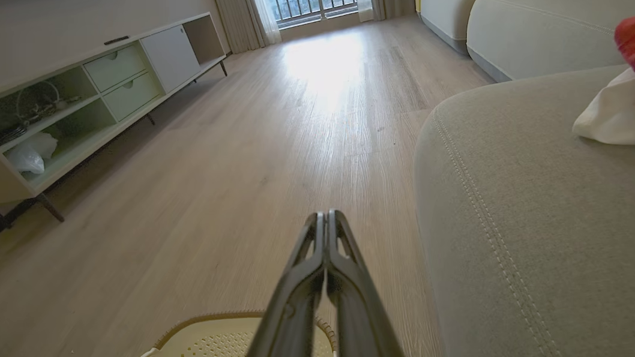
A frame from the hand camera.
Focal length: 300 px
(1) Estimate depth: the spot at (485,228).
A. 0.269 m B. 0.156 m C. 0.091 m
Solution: A
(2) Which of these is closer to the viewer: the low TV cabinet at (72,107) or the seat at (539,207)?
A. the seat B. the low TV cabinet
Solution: A
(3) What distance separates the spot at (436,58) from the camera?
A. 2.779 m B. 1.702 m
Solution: B
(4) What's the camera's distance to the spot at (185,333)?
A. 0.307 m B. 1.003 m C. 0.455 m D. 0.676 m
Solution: C
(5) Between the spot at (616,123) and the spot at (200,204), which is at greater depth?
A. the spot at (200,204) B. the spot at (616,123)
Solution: A
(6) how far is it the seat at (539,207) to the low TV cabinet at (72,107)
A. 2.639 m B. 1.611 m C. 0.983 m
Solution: B
